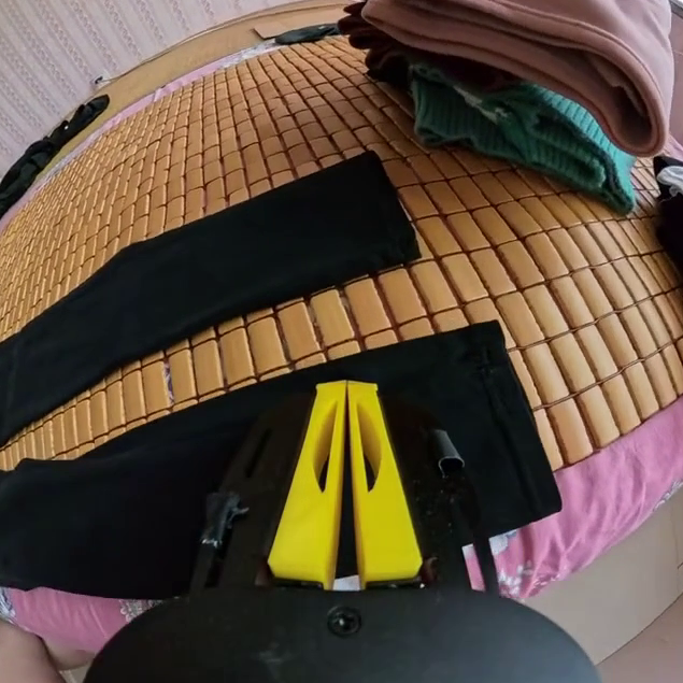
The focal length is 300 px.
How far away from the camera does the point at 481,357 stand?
0.162 m

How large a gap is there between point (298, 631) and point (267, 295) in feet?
0.591

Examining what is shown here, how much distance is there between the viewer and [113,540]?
148mm

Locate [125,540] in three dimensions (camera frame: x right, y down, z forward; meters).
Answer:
(-0.155, 0.133, 0.148)

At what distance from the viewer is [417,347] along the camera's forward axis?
170mm

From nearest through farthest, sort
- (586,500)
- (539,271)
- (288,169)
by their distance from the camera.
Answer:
(586,500)
(539,271)
(288,169)

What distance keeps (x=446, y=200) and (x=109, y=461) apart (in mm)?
318

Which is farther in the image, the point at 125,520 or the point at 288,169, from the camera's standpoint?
the point at 288,169

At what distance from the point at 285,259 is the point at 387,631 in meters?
0.198

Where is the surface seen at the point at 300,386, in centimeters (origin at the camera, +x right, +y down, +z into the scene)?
(-2.4, 2.6, 17.3)

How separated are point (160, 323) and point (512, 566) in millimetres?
275

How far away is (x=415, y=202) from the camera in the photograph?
0.212 m

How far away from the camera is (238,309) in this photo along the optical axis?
0.633 ft

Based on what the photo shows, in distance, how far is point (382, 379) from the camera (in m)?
0.167

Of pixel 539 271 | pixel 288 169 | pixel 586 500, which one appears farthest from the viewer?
pixel 288 169

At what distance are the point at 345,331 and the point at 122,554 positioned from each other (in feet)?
0.733

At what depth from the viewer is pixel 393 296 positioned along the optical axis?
0.606 feet

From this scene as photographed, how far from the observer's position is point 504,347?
0.162 meters

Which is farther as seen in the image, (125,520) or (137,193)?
(137,193)

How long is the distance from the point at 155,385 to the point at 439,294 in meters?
0.201

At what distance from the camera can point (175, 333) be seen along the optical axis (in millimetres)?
193

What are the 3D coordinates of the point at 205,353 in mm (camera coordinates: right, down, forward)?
(-91, 6, 192)

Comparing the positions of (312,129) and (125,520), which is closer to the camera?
(125,520)
